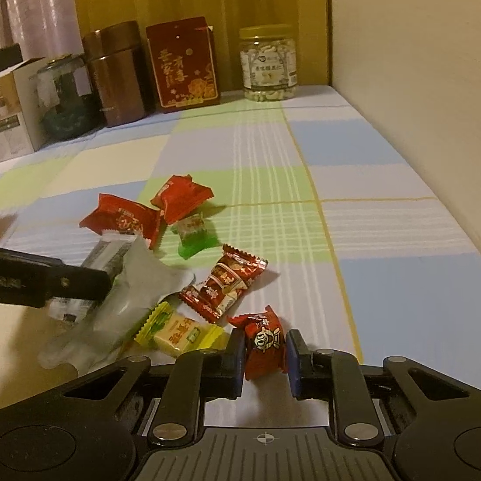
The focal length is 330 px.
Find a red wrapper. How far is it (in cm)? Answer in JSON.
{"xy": [238, 269], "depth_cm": 21.0}
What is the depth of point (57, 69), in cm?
44.2
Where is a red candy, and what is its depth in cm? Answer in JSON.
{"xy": [116, 214], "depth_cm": 24.5}
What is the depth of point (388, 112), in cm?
37.3
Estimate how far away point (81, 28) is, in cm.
47.1
